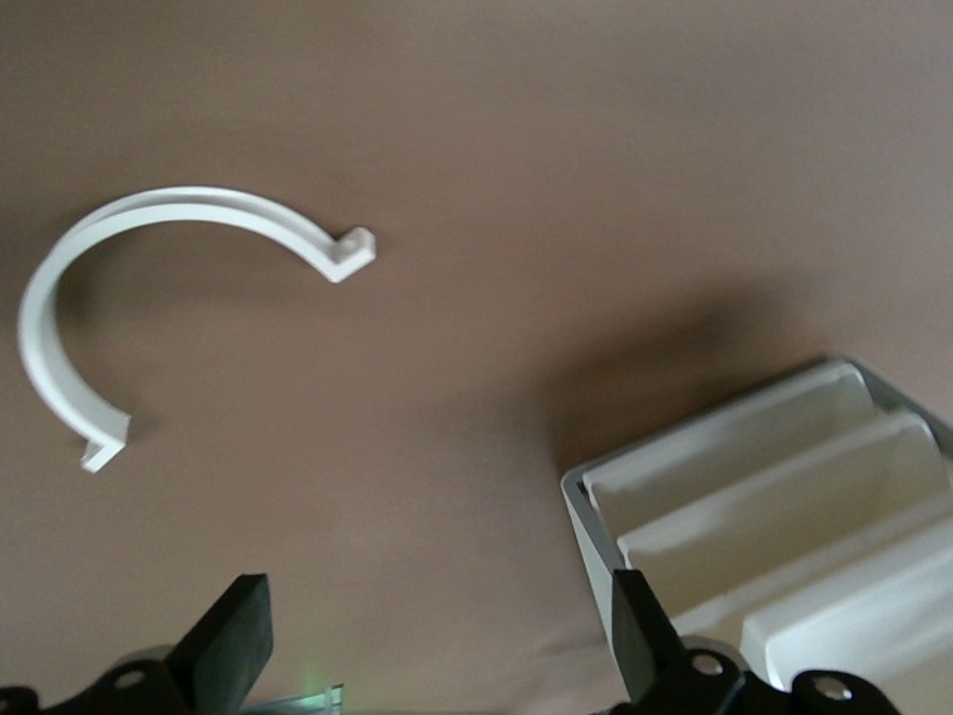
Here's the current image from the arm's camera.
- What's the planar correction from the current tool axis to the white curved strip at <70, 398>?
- Left: 19.6 cm, up: 3.4 cm.
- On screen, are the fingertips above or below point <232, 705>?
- Above.
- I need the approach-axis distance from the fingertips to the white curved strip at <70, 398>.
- 12.6 cm.
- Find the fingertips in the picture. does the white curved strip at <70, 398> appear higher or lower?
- Higher.
